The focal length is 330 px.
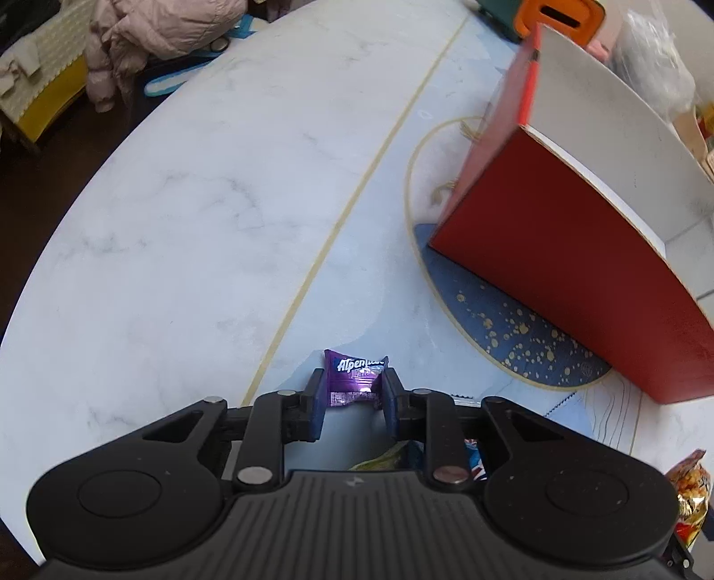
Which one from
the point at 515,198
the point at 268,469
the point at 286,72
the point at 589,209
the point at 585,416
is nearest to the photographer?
the point at 268,469

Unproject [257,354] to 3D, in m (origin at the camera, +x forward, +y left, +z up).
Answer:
(0.169, 0.050, -0.030)

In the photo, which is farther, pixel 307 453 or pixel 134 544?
pixel 307 453

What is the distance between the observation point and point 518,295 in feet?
0.640

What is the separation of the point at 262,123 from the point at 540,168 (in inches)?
7.62

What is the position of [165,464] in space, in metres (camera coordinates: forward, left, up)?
(0.058, 0.041, -0.036)

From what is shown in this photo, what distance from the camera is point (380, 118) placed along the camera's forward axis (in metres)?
0.237

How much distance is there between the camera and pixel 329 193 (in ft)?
0.676

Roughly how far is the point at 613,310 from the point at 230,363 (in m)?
0.215

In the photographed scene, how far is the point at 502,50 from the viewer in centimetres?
33.3

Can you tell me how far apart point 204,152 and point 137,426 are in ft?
0.596

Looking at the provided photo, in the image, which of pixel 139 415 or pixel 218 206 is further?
pixel 218 206

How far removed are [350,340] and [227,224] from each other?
0.100m

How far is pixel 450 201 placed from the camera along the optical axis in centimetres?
20.4

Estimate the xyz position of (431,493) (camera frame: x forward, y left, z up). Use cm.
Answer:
(5.5, -1.5, -3.8)

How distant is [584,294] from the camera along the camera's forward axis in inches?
6.10

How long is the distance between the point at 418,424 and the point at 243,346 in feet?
0.344

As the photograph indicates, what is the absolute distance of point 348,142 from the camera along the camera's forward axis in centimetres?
22.3

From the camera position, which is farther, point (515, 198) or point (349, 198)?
point (349, 198)

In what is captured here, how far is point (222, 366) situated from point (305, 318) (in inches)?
2.05

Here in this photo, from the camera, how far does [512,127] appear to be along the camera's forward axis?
0.362 feet

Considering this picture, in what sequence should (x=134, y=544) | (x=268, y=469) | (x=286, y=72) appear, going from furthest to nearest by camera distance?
(x=286, y=72)
(x=268, y=469)
(x=134, y=544)

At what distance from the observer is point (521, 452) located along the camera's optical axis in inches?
2.50
